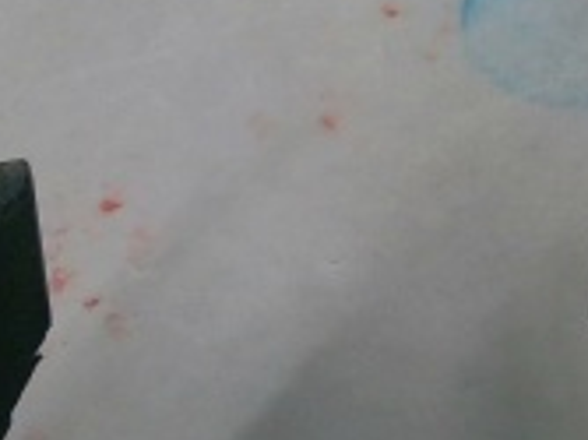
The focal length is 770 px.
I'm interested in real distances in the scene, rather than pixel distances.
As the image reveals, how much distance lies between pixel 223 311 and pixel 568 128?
68mm

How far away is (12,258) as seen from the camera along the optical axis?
0.310 feet

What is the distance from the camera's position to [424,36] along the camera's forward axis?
153 mm

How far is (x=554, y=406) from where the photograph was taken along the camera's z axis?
4.38 inches

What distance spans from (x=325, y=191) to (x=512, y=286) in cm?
3.8

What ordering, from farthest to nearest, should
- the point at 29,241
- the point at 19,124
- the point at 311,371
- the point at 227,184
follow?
the point at 19,124, the point at 227,184, the point at 311,371, the point at 29,241

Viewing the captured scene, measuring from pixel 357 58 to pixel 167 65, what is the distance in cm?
4.2

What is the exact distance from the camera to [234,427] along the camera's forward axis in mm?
121

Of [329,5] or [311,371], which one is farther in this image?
[329,5]

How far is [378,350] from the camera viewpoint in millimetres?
122

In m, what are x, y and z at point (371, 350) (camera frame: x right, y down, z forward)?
(0.012, 0.021, 0.122)

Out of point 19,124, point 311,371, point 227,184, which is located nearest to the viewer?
point 311,371

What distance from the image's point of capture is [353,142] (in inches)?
5.68

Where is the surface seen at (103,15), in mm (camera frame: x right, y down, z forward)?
(-45, -48, 181)

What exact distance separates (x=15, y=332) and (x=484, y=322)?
0.070 metres

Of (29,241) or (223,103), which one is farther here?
(223,103)

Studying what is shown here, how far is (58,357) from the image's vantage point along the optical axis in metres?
0.136

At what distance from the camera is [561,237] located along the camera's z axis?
0.409ft

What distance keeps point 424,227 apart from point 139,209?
5.5 centimetres

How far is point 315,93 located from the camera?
6.01 inches

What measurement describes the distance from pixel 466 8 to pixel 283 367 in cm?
8.1

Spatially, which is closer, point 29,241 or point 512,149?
point 29,241

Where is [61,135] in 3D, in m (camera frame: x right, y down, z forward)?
(-0.050, -0.018, 0.164)
